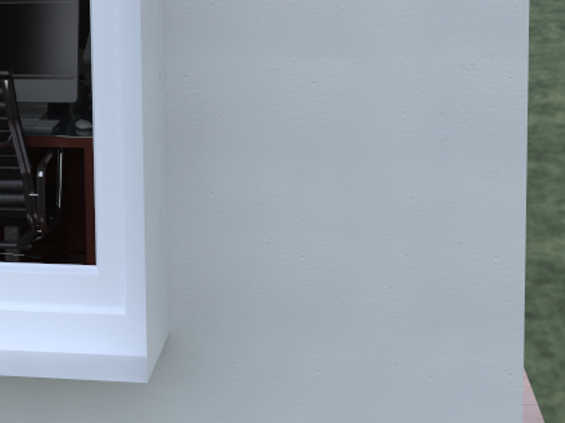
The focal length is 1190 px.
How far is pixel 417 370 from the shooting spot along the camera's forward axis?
2.47 meters

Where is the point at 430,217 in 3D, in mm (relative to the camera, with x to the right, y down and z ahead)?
(286, 8, 2391)

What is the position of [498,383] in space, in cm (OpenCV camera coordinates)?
(42, 33, 247)

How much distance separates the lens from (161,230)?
2353 mm

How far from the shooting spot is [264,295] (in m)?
2.45

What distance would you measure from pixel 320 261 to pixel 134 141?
458 mm

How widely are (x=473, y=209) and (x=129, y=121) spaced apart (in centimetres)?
69

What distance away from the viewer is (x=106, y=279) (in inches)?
92.0

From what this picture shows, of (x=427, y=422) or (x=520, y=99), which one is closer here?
(x=520, y=99)

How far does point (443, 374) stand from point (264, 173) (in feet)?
1.74

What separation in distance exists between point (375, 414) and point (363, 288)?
0.26 m

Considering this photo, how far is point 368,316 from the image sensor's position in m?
2.45

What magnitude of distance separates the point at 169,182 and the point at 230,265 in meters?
0.21

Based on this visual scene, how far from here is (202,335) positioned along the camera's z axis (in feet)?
8.14

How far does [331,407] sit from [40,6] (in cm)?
261

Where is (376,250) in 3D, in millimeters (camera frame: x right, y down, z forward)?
(184, 75, 2416)

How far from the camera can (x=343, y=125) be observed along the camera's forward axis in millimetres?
2356

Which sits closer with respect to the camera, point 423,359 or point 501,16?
point 501,16

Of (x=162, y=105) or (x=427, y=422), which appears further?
(x=427, y=422)

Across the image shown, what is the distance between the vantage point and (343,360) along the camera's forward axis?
2.48m

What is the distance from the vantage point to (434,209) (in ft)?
7.83
